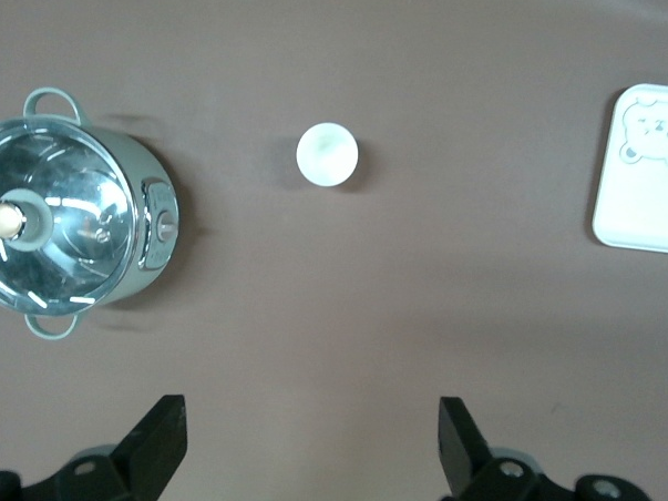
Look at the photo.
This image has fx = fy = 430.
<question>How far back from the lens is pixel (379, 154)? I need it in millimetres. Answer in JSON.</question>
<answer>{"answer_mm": 617}</answer>
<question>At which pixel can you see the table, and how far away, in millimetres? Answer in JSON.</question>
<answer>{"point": [311, 421], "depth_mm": 666}</answer>
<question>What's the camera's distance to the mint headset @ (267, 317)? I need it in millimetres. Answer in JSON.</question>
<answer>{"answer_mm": null}</answer>
